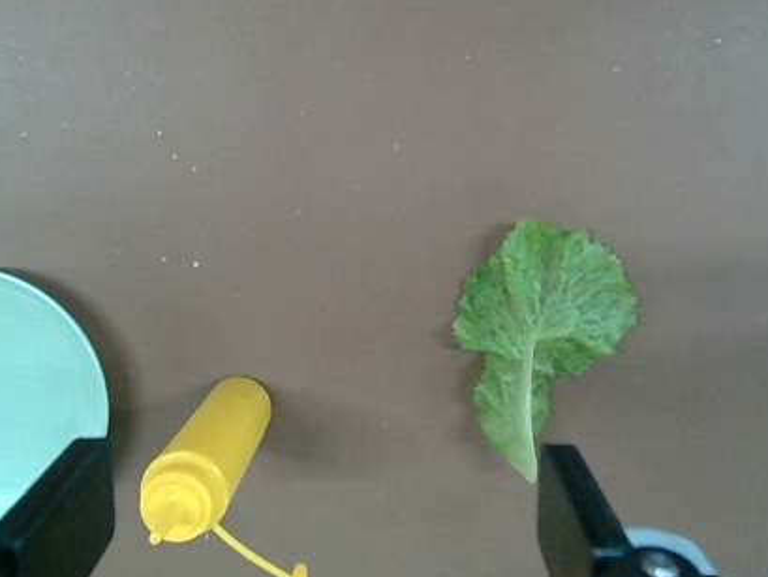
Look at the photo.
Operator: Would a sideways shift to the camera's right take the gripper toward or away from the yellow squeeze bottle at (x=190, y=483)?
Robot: away from
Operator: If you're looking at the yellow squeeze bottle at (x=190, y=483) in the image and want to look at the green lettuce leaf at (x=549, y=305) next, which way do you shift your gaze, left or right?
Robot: right
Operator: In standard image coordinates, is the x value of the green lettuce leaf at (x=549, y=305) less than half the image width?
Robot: no
